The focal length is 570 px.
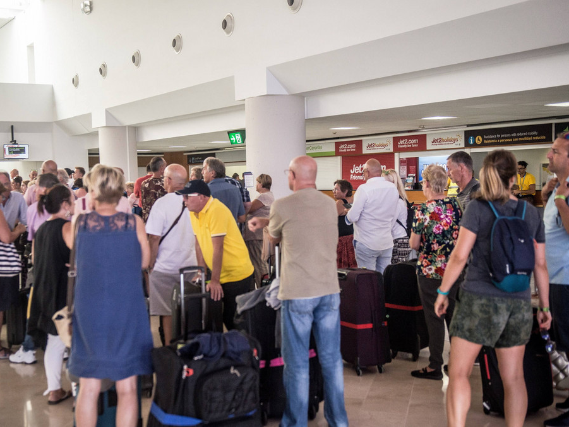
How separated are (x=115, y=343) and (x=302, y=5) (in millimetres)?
5930

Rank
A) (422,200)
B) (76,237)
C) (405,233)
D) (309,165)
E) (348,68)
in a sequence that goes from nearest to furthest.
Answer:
(76,237) → (309,165) → (405,233) → (348,68) → (422,200)

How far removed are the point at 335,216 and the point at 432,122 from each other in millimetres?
9582

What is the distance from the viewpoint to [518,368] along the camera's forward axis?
308 cm

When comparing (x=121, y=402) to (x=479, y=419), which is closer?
(x=121, y=402)

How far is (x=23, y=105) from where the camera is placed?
1527 centimetres

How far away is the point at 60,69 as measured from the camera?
14.8 metres

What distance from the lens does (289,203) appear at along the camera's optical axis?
127 inches

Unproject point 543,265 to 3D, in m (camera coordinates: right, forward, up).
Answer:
(1.36, 3.12, -0.28)

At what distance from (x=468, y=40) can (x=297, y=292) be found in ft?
14.0

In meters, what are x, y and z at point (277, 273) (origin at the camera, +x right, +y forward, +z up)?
(-0.04, 3.55, -0.37)

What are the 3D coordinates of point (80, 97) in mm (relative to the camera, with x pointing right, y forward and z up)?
(-5073, 14000, 2884)

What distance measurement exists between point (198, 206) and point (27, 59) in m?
15.5

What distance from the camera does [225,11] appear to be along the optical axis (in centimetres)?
892

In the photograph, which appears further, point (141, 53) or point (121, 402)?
point (141, 53)

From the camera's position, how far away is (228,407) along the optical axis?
2.88 m

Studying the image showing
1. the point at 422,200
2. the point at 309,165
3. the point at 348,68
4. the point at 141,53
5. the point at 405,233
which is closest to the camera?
the point at 309,165

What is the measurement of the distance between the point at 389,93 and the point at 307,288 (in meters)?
5.54

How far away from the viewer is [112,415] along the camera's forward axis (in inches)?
123

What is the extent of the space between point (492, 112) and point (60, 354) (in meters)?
8.61

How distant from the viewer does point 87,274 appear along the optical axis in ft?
8.98

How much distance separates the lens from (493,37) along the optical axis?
606 centimetres
